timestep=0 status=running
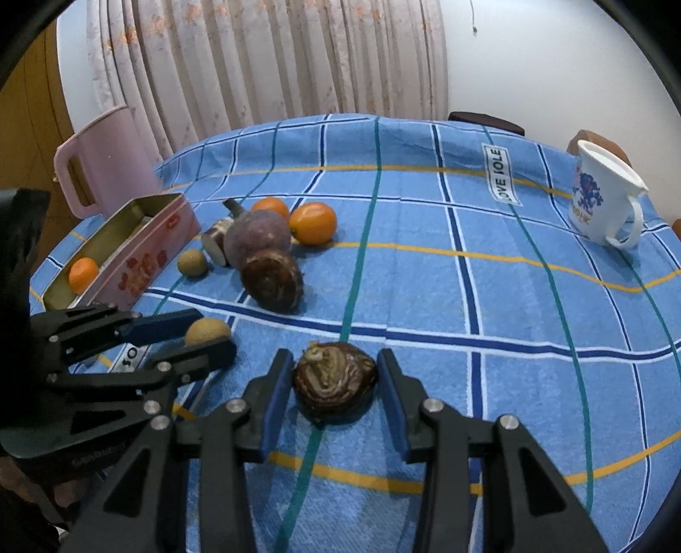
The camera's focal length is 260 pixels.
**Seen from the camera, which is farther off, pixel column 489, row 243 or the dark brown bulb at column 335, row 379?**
pixel column 489, row 243

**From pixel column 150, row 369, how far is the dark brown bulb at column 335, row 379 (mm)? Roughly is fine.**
89

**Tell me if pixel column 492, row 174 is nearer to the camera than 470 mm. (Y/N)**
Y.

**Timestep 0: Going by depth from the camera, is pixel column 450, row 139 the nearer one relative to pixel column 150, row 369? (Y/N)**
N.

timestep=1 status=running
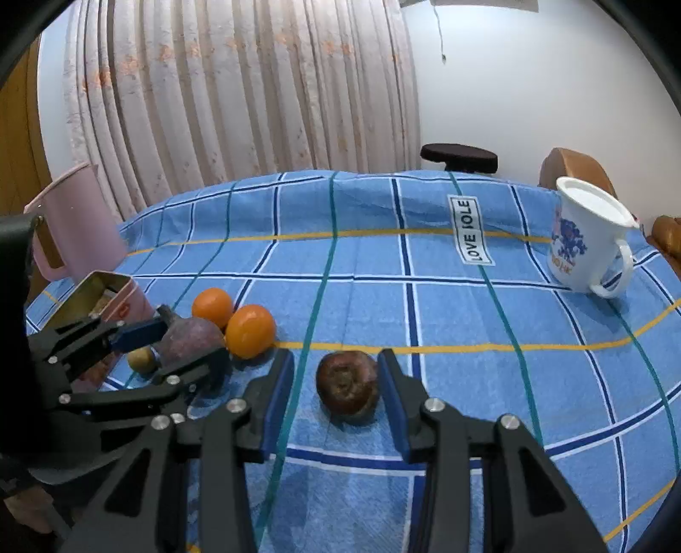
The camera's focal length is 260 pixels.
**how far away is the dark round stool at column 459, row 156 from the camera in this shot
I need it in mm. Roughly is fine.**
1532

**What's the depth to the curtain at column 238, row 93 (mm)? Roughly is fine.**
896

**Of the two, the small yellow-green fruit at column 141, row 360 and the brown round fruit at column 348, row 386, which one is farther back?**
small yellow-green fruit

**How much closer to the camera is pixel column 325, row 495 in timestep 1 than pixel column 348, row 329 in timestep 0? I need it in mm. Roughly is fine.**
49

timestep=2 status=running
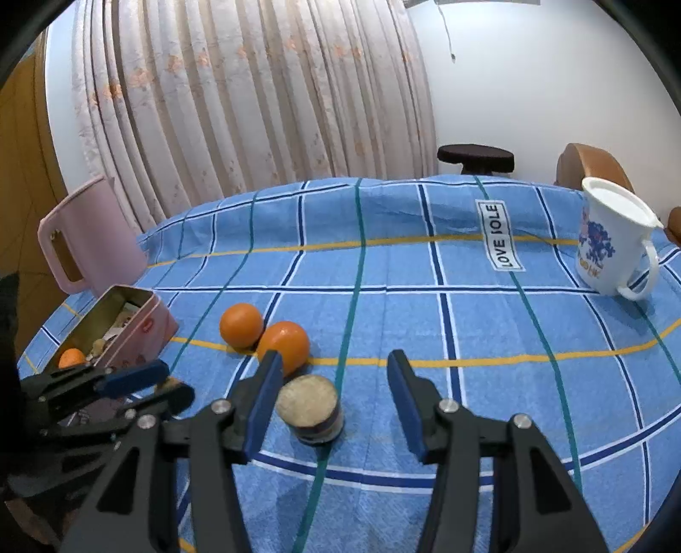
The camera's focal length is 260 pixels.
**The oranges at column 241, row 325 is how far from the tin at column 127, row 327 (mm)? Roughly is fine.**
119

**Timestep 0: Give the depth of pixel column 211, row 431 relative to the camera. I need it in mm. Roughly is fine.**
63

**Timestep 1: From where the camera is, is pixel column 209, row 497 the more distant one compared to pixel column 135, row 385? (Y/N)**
N.

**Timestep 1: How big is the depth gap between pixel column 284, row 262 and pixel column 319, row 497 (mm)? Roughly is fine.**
174

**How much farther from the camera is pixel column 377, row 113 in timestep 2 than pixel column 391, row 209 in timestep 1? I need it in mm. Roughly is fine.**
1225

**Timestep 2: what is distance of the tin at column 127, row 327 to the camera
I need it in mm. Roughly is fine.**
184

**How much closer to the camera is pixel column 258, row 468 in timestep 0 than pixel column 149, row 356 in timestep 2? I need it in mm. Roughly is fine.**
107

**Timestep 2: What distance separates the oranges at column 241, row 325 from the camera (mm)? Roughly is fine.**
195

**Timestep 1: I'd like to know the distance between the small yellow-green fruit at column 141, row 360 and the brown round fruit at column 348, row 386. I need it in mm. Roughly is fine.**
171

